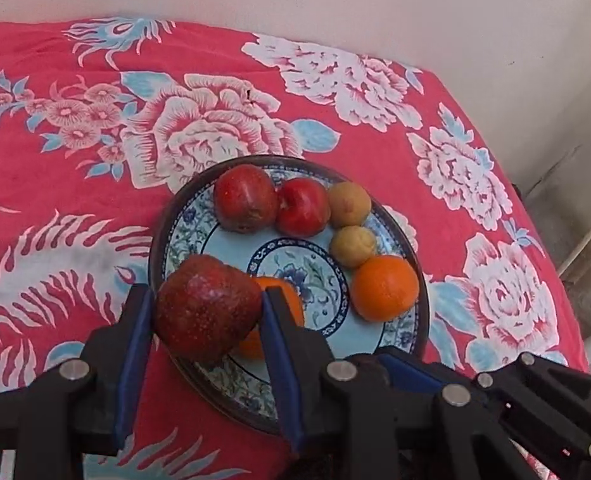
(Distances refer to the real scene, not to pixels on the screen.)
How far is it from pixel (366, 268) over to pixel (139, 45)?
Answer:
Around 21.1 cm, point to point.
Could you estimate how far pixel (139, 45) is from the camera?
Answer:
It's roughly 23.2 cm from the lens.
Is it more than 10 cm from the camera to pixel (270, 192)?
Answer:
Yes.
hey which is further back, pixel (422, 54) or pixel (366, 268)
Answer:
I think pixel (422, 54).
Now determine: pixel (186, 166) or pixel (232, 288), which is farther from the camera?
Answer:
I'd go with pixel (186, 166).
